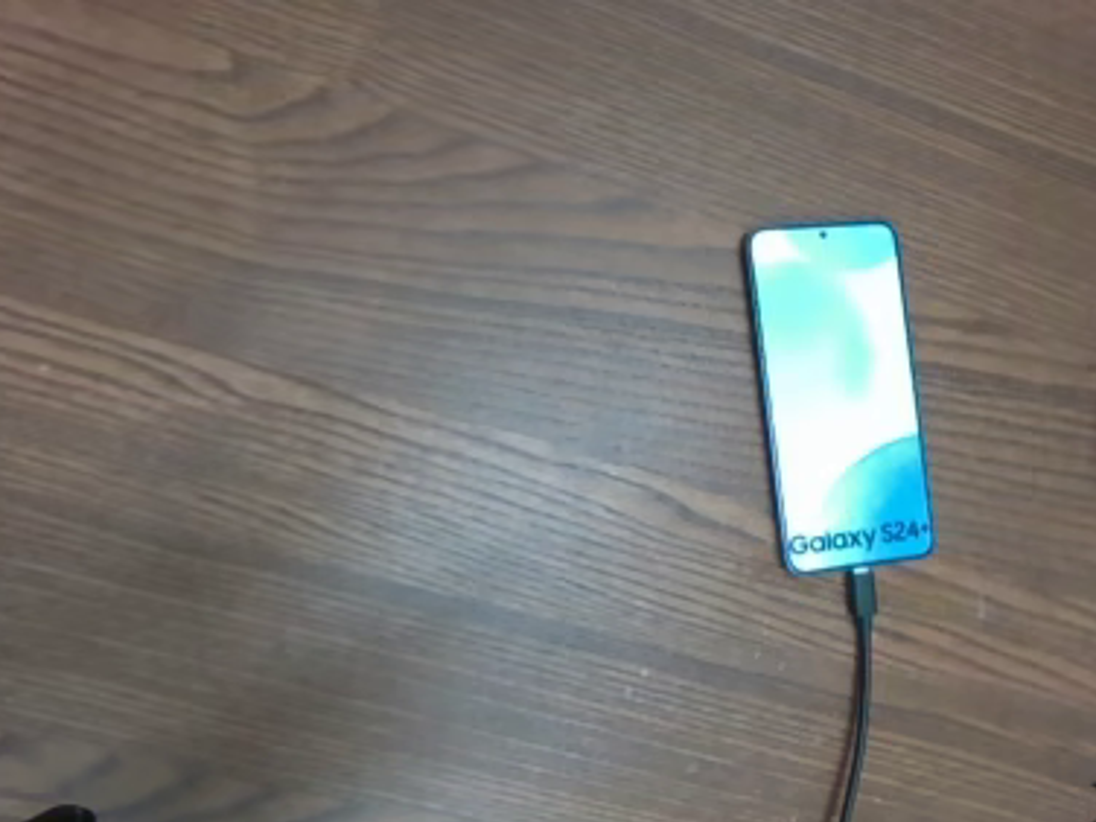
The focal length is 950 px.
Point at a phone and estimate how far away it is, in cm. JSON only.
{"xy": [820, 263], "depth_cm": 42.9}
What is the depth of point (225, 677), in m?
0.378
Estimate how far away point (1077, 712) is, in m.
0.463
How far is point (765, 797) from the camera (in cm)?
42.7
